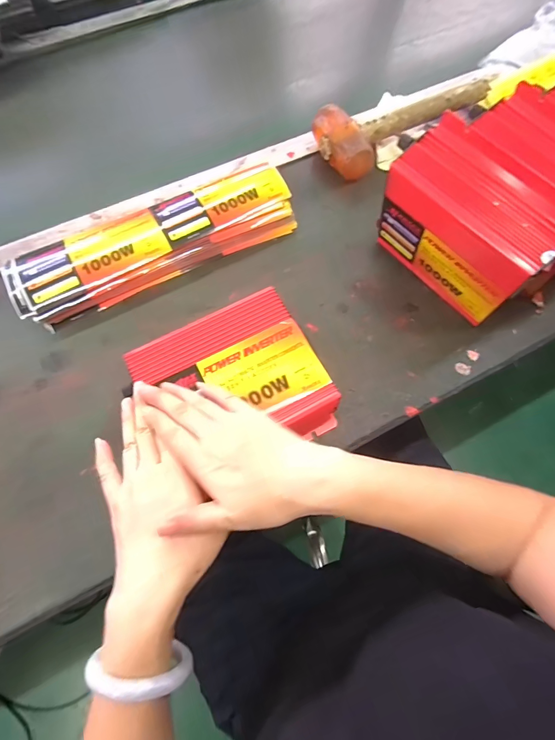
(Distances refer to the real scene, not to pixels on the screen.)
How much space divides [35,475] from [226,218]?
0.36 metres

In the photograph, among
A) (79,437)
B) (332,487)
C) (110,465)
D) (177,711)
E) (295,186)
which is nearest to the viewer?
(332,487)

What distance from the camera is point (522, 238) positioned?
32.3 cm

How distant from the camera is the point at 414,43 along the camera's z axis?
712 millimetres

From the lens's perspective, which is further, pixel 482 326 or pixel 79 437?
pixel 482 326

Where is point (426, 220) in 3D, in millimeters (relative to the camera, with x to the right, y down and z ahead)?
(151, -151, 373)

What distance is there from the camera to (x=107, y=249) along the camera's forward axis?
0.44m

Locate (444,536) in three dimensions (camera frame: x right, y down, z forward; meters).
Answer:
(0.139, 0.138, 0.307)

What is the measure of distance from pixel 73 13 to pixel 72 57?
141 millimetres

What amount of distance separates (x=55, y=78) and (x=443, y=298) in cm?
92.9

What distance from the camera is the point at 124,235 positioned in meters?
0.45

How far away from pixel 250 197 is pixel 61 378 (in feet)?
1.03

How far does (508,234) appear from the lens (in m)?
0.33

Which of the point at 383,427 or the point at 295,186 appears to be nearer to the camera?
the point at 383,427

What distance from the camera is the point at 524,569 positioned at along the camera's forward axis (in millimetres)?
283

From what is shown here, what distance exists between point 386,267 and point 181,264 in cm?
26.3

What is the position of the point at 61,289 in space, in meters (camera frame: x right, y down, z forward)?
(-0.248, -0.093, 0.425)

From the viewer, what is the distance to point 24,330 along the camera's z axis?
0.44 metres

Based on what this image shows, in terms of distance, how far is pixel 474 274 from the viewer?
0.37 m

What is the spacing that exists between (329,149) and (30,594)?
61.9 centimetres

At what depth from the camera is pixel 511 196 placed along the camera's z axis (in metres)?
0.33

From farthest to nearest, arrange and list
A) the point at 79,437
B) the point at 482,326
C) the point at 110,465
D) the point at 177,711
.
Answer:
the point at 177,711 > the point at 482,326 > the point at 79,437 > the point at 110,465
